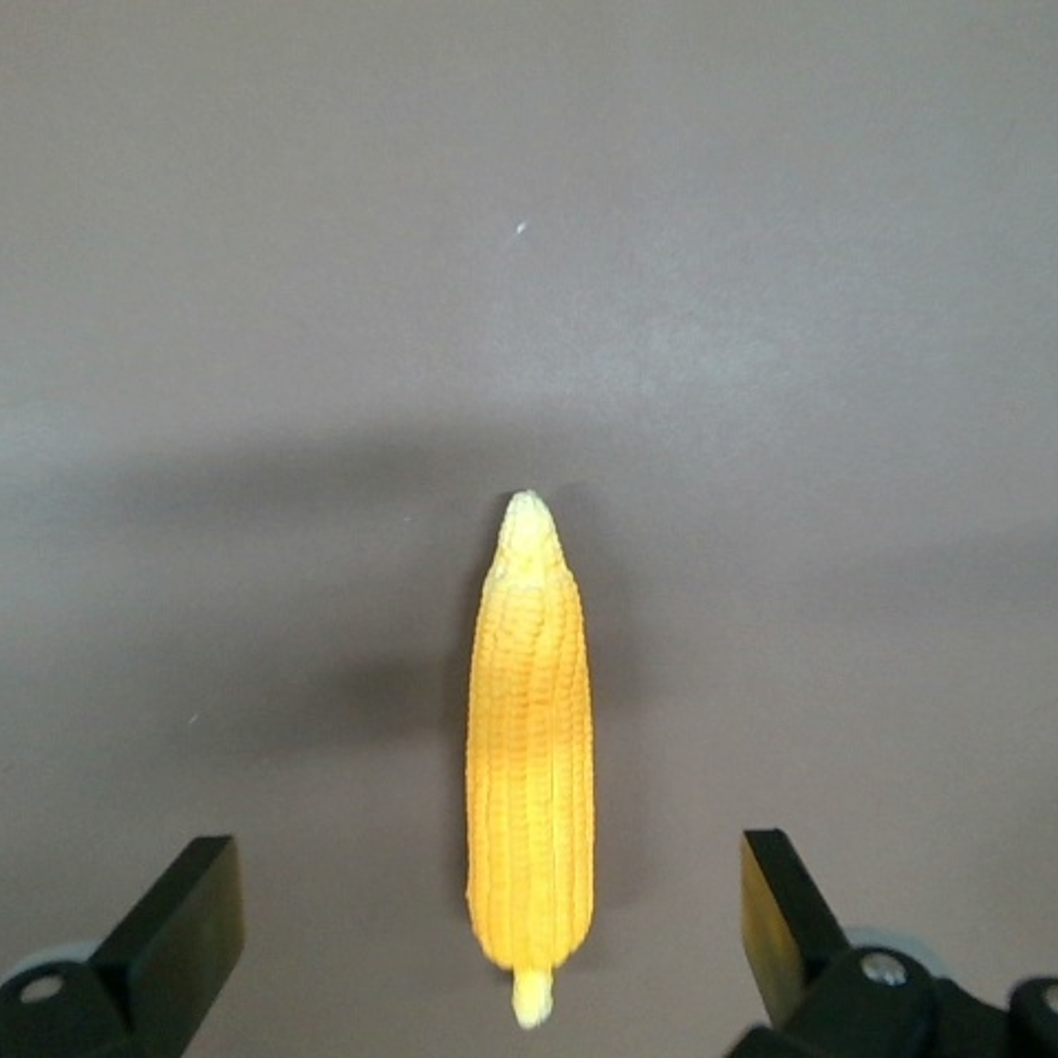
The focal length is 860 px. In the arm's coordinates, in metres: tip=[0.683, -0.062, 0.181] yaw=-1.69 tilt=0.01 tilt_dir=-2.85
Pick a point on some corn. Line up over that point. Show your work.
Corn: at (532, 721)
Spot straight below the gripper: (513, 649)
Error right in the picture ≈ 0.006 m
Error up in the picture ≈ -0.026 m
Picture right, in the arm's axes = (cos(yaw), sin(yaw)) = (cos(-1.69), sin(-1.69)) = (-0.119, -0.993)
Picture up, in the arm's axes = (-sin(yaw), cos(yaw)) = (0.993, -0.119)
Move = error right × picture right + error up × picture up = 0.006 × (-0.119, -0.993) + (-0.026) × (0.993, -0.119) = (-0.027, -0.003) m
Target = tip + move = (0.683, -0.062) + (-0.027, -0.003) = (0.656, -0.065) m
Length of the move = √((-0.027)² + (-0.003)²) = 0.027 m
Lined up before the move (within 0.02 m)? 0.027 ≥ 0.02, so no
